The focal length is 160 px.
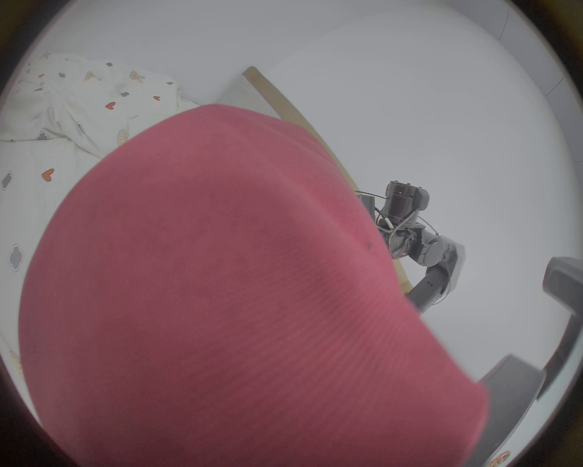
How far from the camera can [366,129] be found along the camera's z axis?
619 mm

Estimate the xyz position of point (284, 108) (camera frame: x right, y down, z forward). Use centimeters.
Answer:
(-3.4, -63.9, 66.5)

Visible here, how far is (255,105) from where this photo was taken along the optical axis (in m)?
0.67

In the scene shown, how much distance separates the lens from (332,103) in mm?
663

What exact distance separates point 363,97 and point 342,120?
7.09 inches

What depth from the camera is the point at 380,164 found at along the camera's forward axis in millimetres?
617

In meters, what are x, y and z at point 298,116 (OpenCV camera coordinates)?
(0.036, -0.585, 0.674)

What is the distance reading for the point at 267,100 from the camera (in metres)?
0.65

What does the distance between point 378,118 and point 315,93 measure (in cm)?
37.8

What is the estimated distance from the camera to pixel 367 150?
0.63m

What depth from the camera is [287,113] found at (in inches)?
25.75

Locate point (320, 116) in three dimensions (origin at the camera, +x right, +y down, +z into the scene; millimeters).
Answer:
(154, -611, 694)

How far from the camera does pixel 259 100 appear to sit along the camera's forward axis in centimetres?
65.8

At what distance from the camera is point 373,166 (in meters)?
0.63
